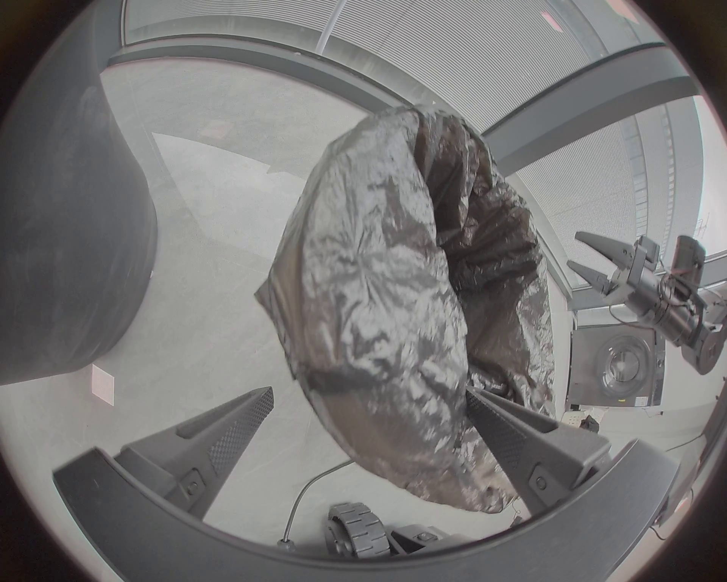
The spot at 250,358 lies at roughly 245 millimeters from the camera.
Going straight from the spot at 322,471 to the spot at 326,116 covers 719 millimeters.
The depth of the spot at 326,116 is 354 millimeters.
